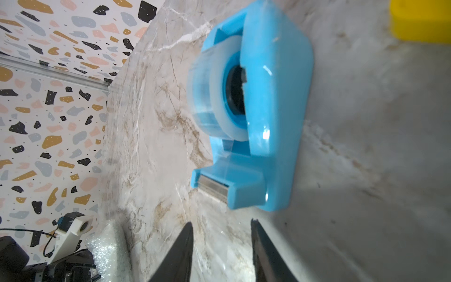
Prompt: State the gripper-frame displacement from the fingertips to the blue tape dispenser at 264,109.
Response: Right 0.018 m, then up 0.068 m, then forward 0.006 m

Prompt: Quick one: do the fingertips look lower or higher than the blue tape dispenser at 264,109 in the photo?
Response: Lower

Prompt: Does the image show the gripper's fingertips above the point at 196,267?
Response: Yes

